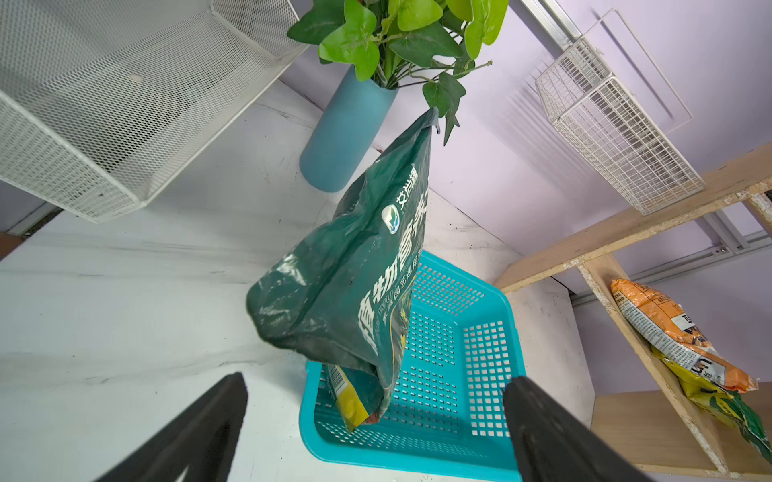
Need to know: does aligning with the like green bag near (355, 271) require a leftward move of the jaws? Yes
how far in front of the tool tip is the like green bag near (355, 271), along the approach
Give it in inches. Approx. 2.1in
